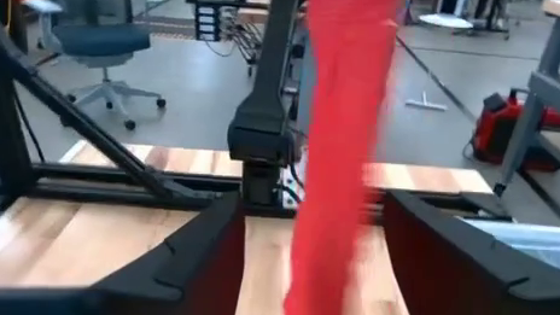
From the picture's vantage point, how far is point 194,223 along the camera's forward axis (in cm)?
8.2

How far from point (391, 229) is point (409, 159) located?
244.1 centimetres

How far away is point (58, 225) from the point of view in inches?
21.17

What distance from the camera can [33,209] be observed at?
22.19 inches

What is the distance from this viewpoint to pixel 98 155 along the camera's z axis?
0.700 m

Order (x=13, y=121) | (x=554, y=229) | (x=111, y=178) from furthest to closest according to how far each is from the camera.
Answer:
(x=111, y=178)
(x=13, y=121)
(x=554, y=229)

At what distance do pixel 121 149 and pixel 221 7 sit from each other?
1.663 m

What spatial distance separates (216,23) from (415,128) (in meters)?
1.619

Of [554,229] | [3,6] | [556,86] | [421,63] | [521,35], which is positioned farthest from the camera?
[521,35]

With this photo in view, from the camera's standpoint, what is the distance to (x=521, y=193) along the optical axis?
2.142 meters

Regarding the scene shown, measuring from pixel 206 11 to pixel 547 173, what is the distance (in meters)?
2.218

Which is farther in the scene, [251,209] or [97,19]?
[97,19]

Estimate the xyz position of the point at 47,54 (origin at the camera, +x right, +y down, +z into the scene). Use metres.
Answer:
(-2.208, -0.976, 3.632)

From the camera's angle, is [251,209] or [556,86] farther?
[556,86]

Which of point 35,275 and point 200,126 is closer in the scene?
point 35,275

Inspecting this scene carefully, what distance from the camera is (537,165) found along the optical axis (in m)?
2.304

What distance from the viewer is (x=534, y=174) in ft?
7.611

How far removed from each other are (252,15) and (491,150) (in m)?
1.626

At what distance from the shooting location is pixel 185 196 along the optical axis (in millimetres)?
582

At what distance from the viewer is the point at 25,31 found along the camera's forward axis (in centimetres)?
369.6

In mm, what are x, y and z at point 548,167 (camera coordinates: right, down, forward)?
(1613, 57, 2318)

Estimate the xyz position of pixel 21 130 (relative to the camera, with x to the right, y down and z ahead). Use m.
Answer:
(-0.370, -0.038, 0.549)

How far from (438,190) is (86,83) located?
9.981 feet
